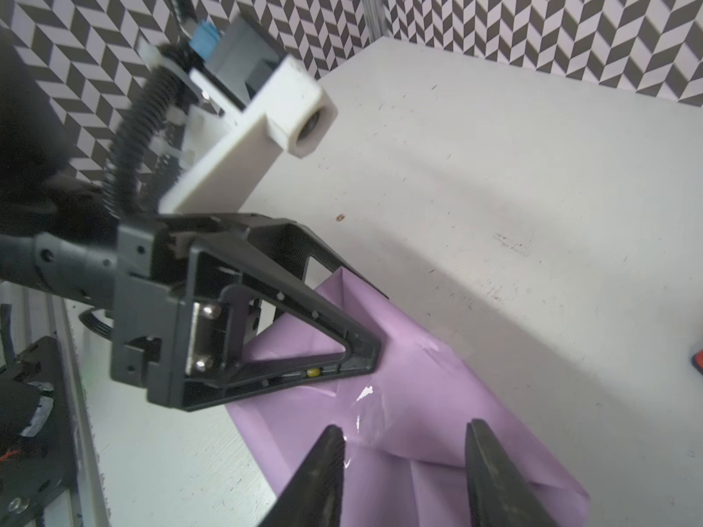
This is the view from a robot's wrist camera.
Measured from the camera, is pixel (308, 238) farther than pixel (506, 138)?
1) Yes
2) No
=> 2) No
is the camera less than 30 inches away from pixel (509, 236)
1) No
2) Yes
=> 2) Yes
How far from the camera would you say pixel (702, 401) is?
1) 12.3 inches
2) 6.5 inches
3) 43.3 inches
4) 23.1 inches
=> 2) 6.5 inches
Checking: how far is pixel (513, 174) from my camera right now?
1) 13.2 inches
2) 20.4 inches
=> 1) 13.2 inches
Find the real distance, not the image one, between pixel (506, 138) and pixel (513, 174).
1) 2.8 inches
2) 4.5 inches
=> 1) 2.8 inches
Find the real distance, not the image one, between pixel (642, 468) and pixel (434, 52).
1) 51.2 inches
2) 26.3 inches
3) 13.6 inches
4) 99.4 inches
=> 2) 26.3 inches
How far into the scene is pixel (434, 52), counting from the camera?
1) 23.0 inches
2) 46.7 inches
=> 1) 23.0 inches
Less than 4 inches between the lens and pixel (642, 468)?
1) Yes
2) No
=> 2) No
